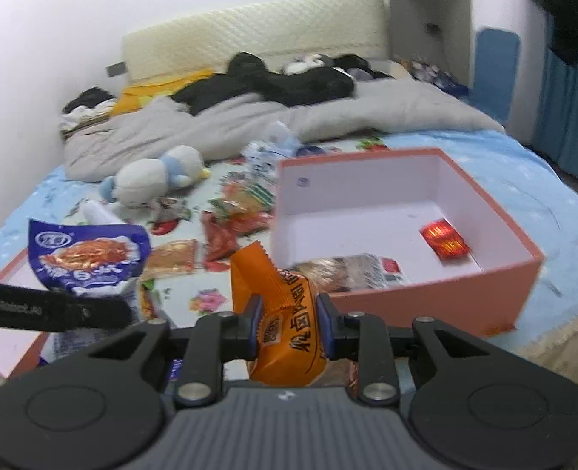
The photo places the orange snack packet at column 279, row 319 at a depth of 13cm.
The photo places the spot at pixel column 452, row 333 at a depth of 8cm.
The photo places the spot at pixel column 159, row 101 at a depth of 119cm.
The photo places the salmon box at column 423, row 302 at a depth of 28cm.
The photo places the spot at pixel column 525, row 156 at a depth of 72cm.
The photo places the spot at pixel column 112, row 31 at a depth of 168cm.
